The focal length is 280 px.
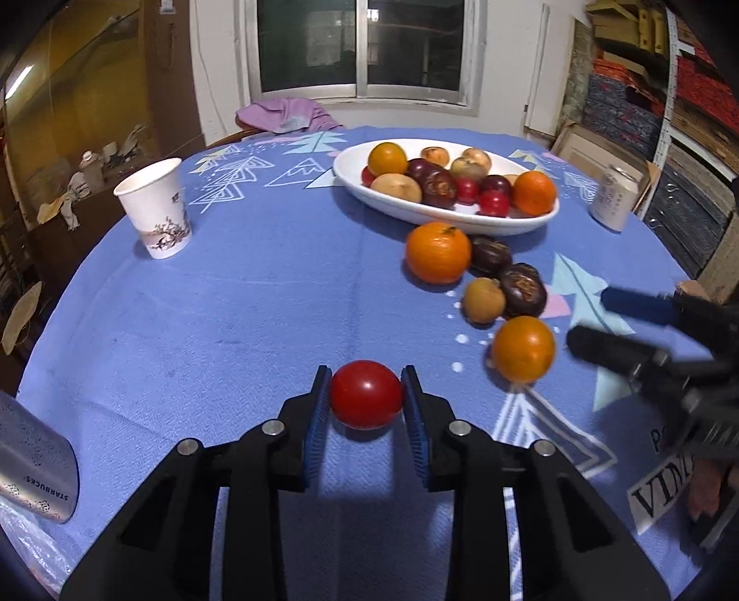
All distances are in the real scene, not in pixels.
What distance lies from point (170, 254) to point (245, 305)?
0.127 meters

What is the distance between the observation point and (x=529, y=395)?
14.0 centimetres

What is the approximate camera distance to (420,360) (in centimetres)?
15.8

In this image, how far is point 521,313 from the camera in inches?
6.60

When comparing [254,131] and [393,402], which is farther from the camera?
[254,131]

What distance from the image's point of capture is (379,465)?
11.8 centimetres

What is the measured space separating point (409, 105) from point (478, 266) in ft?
4.364

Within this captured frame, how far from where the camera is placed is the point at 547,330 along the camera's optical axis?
5.14 inches

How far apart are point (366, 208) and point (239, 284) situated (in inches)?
5.72

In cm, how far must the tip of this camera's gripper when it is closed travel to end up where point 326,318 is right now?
6.0

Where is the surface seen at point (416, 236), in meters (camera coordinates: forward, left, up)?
(0.185, -0.035, 0.046)

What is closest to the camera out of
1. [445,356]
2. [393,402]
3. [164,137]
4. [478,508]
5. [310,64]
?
[478,508]

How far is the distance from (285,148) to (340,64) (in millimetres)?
1106

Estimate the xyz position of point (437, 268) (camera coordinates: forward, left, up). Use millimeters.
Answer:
(180, -47, 23)

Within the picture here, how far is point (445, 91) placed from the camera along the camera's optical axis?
1143 millimetres

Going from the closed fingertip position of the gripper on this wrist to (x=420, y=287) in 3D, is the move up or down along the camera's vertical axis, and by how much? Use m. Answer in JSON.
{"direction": "up", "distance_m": 0.047}

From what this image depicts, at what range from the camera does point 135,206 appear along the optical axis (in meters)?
0.178

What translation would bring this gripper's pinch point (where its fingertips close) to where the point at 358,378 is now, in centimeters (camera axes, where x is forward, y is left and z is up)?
(-2.8, 0.2, 0.8)

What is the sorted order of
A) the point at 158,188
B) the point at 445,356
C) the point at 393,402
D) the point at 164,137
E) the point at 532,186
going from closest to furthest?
the point at 393,402
the point at 445,356
the point at 158,188
the point at 532,186
the point at 164,137

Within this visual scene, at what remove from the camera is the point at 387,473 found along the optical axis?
0.376ft

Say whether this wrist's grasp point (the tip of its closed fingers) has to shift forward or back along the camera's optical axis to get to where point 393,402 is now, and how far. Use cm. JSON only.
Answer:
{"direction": "back", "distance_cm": 2.6}

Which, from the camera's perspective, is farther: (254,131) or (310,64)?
(310,64)

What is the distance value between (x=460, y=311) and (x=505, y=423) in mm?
81

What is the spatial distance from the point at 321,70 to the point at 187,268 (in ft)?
4.656

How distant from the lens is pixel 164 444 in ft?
0.372

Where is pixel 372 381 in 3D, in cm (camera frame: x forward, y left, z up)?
(10.2, -0.3, -2.8)

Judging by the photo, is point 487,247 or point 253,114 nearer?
point 487,247
